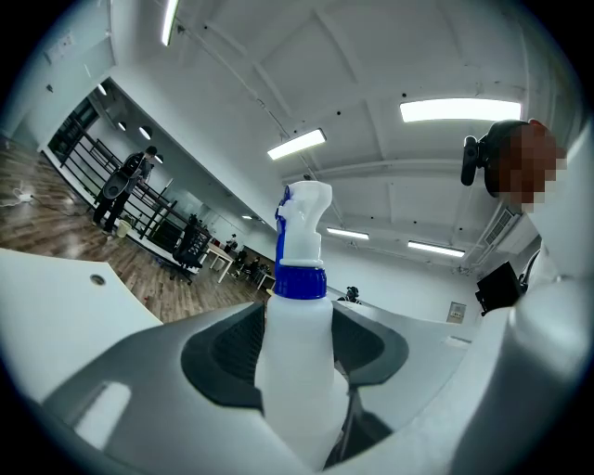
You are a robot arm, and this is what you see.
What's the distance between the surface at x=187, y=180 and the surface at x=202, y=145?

3.73 m

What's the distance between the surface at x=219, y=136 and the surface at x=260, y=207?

1.90 m

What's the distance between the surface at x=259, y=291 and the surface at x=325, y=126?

4.91 m

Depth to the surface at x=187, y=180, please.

4.80 m

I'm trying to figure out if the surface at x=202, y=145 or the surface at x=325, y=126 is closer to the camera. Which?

The surface at x=325, y=126

